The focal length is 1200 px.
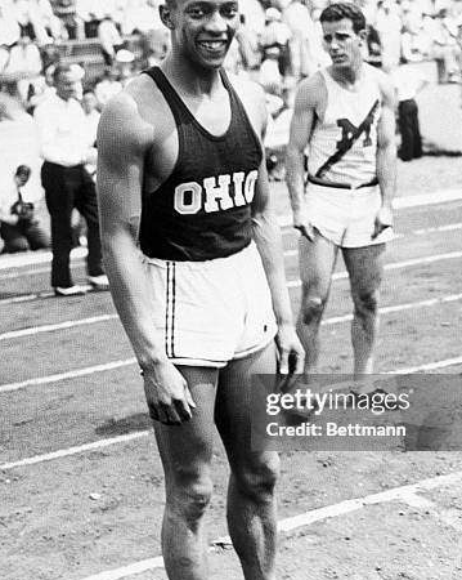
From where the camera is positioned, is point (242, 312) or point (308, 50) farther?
point (308, 50)

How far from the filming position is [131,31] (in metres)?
17.1

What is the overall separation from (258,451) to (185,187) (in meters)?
0.85

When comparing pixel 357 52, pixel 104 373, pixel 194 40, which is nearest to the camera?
pixel 194 40

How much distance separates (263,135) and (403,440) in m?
2.44

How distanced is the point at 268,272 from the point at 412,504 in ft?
5.13

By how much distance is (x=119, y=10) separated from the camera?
17.2 metres

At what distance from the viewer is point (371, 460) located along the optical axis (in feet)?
17.9

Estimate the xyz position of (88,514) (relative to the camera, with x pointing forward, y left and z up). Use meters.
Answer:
(5.03, 0.60, -0.94)

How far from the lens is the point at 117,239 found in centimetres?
337

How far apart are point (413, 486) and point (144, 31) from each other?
1299 cm

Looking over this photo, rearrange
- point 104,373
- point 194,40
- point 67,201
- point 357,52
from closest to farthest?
point 194,40, point 357,52, point 104,373, point 67,201

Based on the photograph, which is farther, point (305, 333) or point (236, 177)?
point (305, 333)

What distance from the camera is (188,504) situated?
3481 mm

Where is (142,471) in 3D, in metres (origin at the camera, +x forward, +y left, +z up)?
(5.55, 0.41, -0.83)

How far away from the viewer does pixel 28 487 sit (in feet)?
17.9

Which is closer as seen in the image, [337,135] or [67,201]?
[337,135]

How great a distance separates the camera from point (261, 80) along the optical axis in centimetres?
1732

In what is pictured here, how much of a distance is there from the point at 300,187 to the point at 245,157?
98.9 inches

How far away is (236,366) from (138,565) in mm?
1215

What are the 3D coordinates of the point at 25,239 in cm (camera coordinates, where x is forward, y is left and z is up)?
(1288, 220, 54)

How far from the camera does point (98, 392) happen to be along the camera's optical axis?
23.2 ft

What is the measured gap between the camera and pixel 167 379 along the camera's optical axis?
10.9 ft
